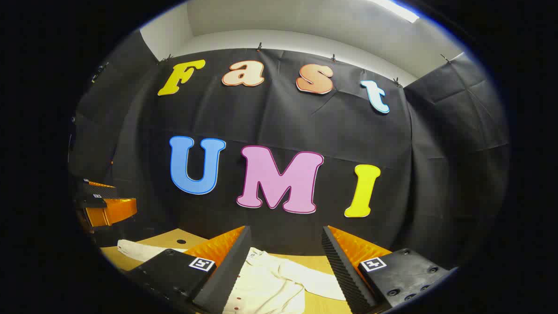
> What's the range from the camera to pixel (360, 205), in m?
0.61 metres
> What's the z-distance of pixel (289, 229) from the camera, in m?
0.61 metres
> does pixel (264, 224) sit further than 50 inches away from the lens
No
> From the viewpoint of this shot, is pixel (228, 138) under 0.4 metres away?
No
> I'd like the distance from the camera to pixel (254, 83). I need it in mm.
706 millimetres
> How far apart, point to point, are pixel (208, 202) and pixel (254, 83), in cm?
72 centimetres
